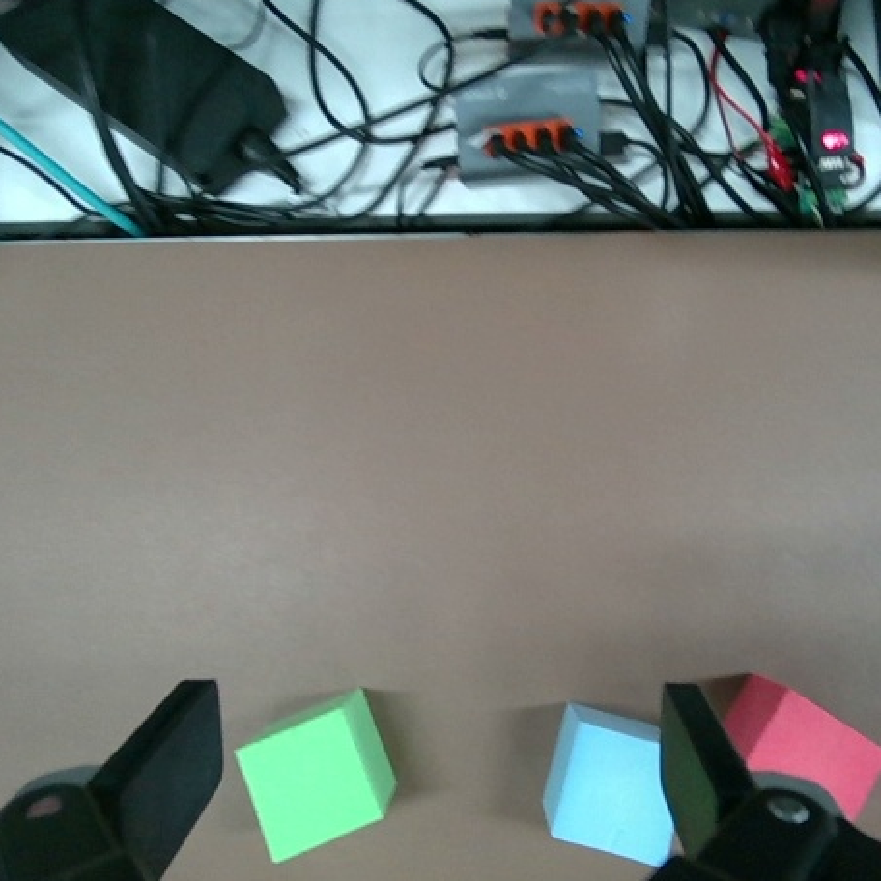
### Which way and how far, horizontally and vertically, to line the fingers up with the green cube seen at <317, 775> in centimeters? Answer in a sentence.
That's 7.8 centimeters left and 12.9 centimeters down.

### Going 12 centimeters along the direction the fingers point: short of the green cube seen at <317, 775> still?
Yes.

